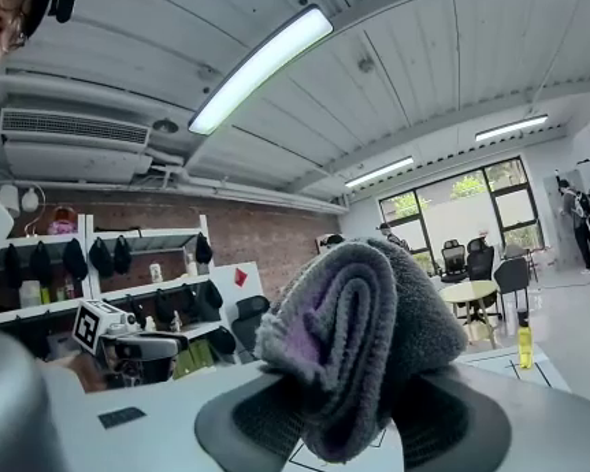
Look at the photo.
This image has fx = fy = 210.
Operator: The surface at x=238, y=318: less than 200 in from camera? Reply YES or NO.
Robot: YES
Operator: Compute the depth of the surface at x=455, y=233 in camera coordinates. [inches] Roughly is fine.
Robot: 150 in
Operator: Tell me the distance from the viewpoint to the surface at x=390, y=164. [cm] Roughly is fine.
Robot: 295 cm
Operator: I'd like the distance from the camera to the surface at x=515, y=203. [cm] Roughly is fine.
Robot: 288 cm
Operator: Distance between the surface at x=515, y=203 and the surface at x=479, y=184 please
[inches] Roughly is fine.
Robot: 37 in
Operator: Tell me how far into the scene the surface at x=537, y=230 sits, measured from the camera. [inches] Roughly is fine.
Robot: 99 in
